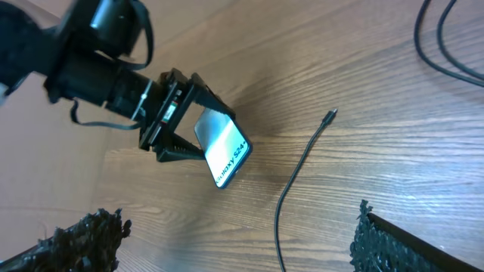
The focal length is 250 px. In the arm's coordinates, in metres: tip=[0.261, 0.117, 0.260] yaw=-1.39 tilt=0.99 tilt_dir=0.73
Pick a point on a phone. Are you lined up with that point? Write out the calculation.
Phone: pixel (225, 144)
Going straight down, the gripper lands at: (383, 228)
Offset right in the image ≈ -0.150 m
Offset up in the image ≈ 0.106 m
Image right, in the arm's axes = (cos(yaw), sin(yaw)) = (cos(-1.39), sin(-1.39)) = (0.180, -0.984)
Image up, in the arm's axes = (-sin(yaw), cos(yaw)) = (0.984, 0.180)
Move = offset right · image right + offset up · image up = -0.150 · (0.180, -0.984) + 0.106 · (0.984, 0.180) = (0.077, 0.167) m
New position = tip + move = (0.261, 0.117) + (0.077, 0.167) = (0.338, 0.284) m
Length of the move = √(0.077² + 0.167²) = 0.184 m
Lined up (within 0.02 m)? 0.184 ≥ 0.02, so no
